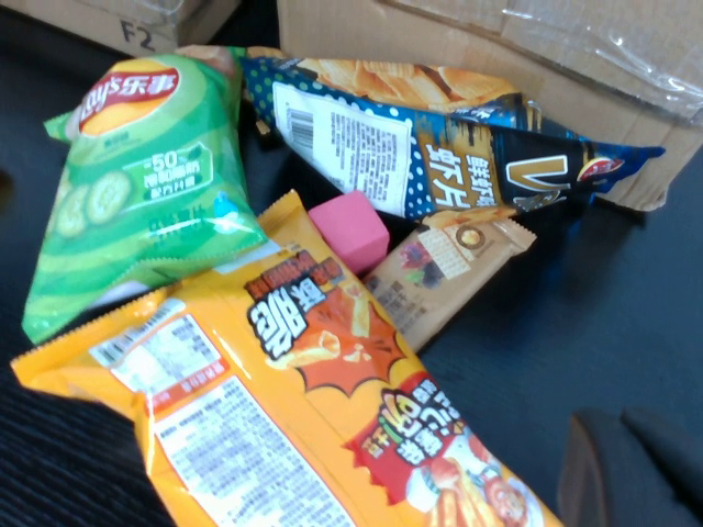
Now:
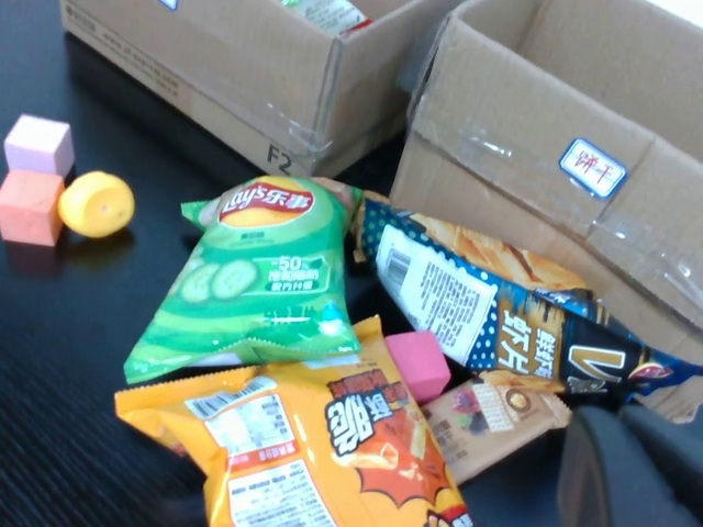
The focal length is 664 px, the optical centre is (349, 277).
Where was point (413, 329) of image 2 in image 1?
[340, 193]
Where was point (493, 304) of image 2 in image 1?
[413, 142]
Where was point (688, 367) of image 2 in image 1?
[638, 152]
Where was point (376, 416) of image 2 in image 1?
[306, 306]
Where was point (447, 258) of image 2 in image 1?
[349, 103]
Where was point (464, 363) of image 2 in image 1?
[403, 215]
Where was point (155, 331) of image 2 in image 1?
[42, 279]
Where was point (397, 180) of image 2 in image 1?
[281, 23]
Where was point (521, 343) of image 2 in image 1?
[453, 176]
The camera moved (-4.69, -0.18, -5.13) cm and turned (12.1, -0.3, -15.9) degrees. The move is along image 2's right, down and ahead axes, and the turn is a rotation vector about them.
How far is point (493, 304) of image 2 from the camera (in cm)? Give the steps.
Match in image 1: (413, 142)
Lens distortion: small
Corrected for the turn = (413, 142) rotated by (-12.1, 0.3, 15.9) degrees = (430, 305)
Parallax in x = 430 - 493 = -63 px
Pixels from centre = 430 - 349 = 81 px
Depth = (focal length × move right - pixels from centre × move ahead) / parallax = (664 × (-4.69) - 81 × (-5.13)) / (-63) = (-3114.16 - (-415.53)) / (-63) = -2698.63 / (-63) = 42.8 cm
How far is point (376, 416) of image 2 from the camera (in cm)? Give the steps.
Match in image 1: (306, 306)
Lens distortion: small
Corrected for the turn = (306, 306) rotated by (-12.1, 0.3, 15.9) degrees = (282, 435)
Parallax in x = 282 - 376 = -94 px
Pixels from centre = 282 - 349 = -67 px
Depth = (focal length × move right - pixels from centre × move ahead) / parallax = (664 × (-4.69) - (-67) × (-5.13)) / (-94) = (-3114.16 - 343.71) / (-94) = -3457.87 / (-94) = 36.8 cm
